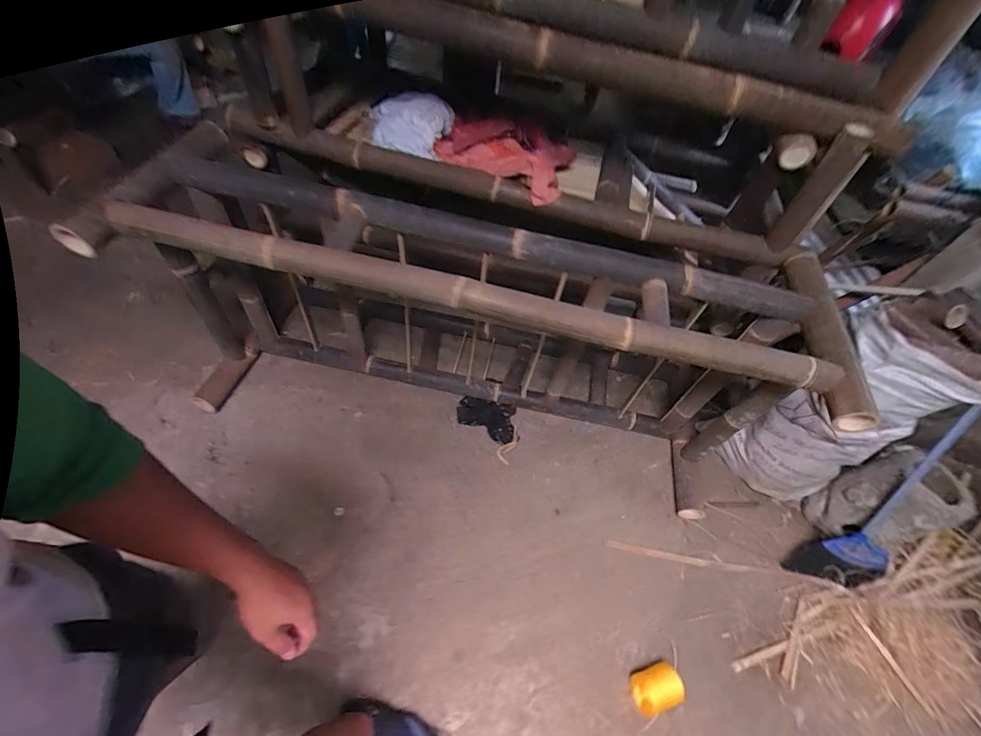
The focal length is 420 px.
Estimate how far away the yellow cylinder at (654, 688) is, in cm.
111.4
